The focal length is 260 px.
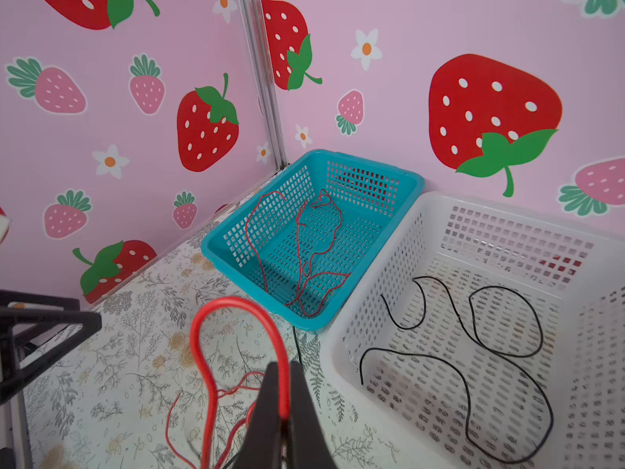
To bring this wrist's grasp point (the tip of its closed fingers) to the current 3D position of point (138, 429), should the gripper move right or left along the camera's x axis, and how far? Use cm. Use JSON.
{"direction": "left", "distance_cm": 23.5}

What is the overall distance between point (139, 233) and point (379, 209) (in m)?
0.548

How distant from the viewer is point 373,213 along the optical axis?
58.3cm

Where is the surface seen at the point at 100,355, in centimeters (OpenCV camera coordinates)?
(-37.5, 20.0, 42.9)

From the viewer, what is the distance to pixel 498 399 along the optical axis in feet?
1.139

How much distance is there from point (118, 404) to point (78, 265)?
296mm

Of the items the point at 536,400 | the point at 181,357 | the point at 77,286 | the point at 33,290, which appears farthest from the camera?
the point at 77,286

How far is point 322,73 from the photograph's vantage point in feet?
1.863

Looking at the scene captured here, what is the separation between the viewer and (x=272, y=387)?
0.079m

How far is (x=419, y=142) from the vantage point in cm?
52.0

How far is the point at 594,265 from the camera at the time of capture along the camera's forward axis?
0.388 m

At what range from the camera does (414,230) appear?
44.8 centimetres

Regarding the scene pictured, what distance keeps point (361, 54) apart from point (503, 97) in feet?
0.795

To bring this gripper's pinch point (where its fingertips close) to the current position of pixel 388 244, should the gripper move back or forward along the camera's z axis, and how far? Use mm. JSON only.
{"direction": "forward", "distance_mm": 303}

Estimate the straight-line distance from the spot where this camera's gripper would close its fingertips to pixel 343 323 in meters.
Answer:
0.240

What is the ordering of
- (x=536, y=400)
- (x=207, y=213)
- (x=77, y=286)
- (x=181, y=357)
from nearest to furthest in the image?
1. (x=536, y=400)
2. (x=181, y=357)
3. (x=77, y=286)
4. (x=207, y=213)

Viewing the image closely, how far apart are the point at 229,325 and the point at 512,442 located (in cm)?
39.2

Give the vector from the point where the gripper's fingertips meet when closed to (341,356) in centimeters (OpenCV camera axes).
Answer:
(4.5, 8.8, 22.7)

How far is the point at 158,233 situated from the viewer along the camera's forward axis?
0.612 metres

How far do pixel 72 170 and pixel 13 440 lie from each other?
1.331ft

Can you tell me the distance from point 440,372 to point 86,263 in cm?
67.3

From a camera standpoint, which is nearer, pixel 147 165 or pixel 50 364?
pixel 50 364

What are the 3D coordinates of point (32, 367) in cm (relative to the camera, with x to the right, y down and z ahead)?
(-22.0, 9.8, 18.6)

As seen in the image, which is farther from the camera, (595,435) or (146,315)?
(146,315)

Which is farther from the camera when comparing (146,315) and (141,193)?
(141,193)

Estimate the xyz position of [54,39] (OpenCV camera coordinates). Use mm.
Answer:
(-400, -284, 358)

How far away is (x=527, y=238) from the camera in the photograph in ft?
1.377
